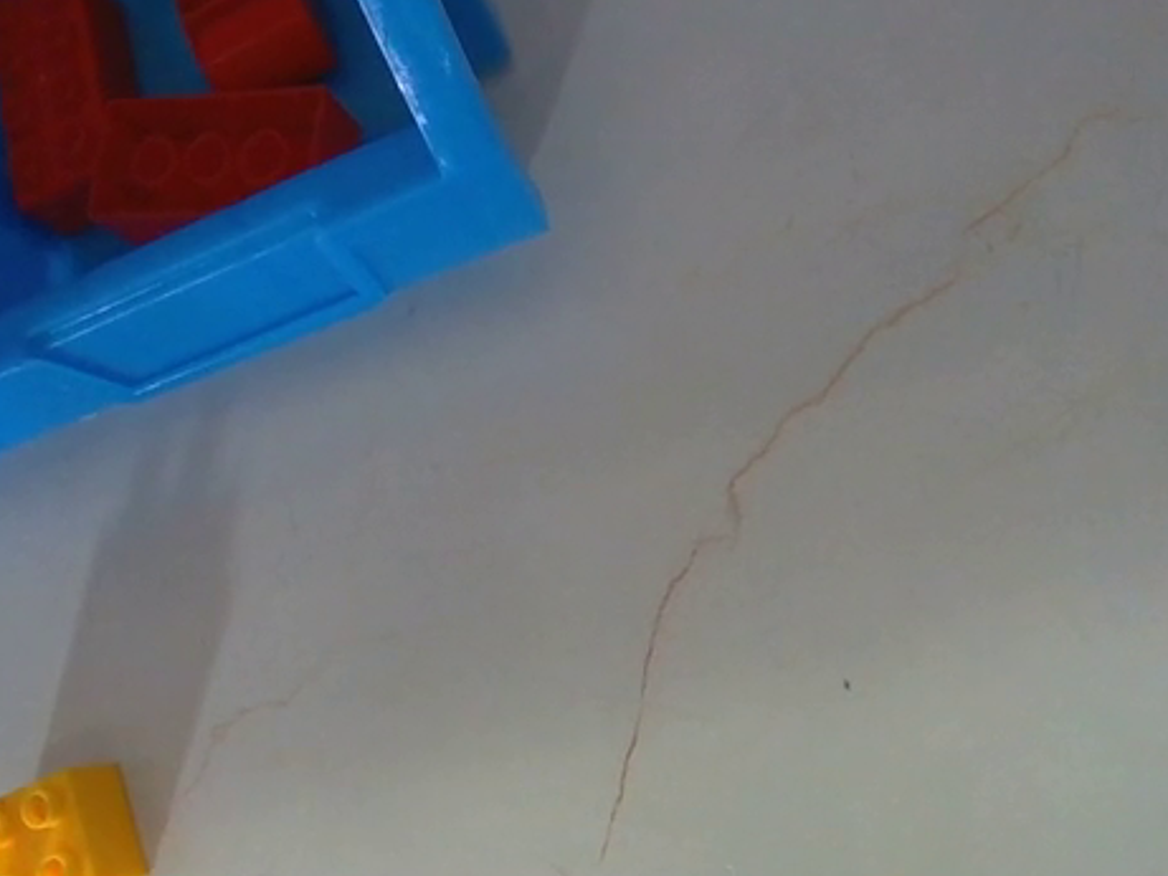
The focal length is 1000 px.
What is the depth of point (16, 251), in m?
0.27
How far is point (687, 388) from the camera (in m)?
0.23
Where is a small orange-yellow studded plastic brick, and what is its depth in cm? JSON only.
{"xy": [59, 844], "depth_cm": 24.2}
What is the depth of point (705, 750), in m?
0.21
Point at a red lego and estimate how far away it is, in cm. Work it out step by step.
Pixel: (257, 34)
Endpoints: (186, 34), (325, 34)
Apparent size = 325 - 186 = 139 px
Actual size ≈ 3.6 cm
Distance from the camera = focal length · actual size / apparent size = 1000 · 3.6 / 139 = 25.9 cm
